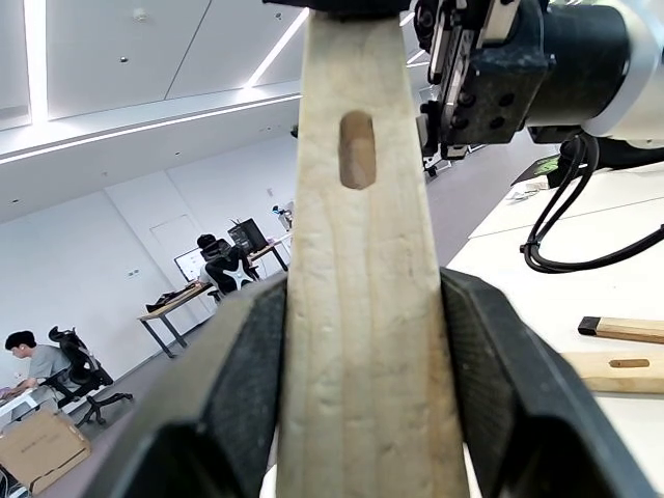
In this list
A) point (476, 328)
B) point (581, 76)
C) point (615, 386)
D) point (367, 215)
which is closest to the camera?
point (476, 328)

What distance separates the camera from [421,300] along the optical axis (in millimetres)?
79

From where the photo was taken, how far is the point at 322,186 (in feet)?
0.31

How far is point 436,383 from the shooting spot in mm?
72

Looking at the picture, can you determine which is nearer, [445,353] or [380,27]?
[445,353]

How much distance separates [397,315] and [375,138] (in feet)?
0.18

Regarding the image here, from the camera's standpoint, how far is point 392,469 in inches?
2.70

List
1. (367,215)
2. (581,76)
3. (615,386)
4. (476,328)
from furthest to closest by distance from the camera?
1. (615,386)
2. (581,76)
3. (367,215)
4. (476,328)

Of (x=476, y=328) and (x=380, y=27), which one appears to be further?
(x=380, y=27)

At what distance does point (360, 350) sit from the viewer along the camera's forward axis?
0.08m

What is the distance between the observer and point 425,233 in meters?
0.09

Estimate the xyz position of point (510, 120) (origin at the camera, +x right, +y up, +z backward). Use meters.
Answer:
(0.077, 0.068, -0.147)

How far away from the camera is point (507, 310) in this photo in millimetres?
64

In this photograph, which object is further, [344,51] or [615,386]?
[615,386]

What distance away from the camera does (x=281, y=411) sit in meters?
0.07

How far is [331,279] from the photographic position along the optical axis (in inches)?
3.23

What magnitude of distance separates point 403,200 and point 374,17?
0.254 feet

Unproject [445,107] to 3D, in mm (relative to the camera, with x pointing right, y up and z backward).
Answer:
(48, 75, -149)

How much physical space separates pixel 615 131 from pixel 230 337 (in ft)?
0.69

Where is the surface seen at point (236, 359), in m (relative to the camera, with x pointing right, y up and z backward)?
(-0.020, -0.017, -0.058)

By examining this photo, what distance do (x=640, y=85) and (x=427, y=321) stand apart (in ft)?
0.56

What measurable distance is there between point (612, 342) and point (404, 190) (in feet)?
1.31

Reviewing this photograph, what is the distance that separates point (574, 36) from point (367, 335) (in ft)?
0.54
